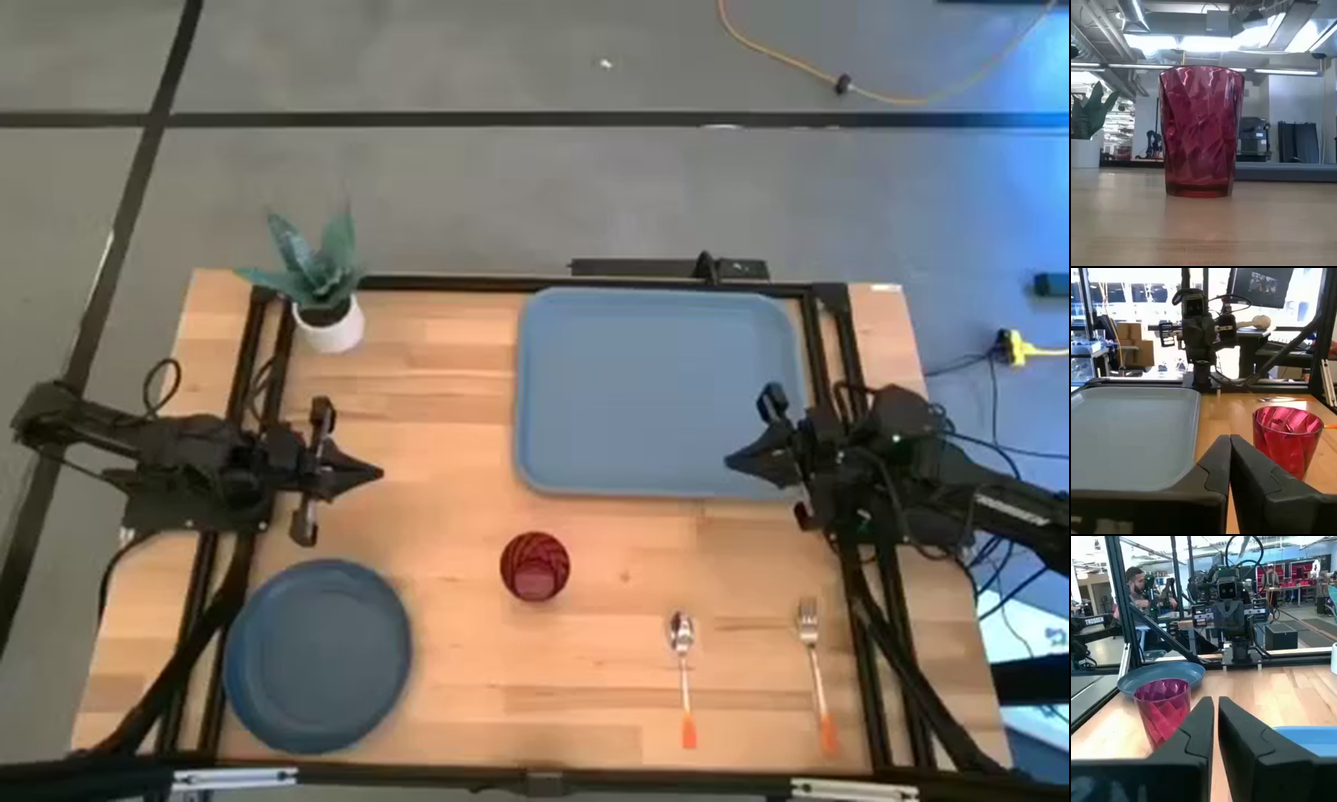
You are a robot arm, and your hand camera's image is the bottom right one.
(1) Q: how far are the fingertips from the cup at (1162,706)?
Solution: 22.6 centimeters
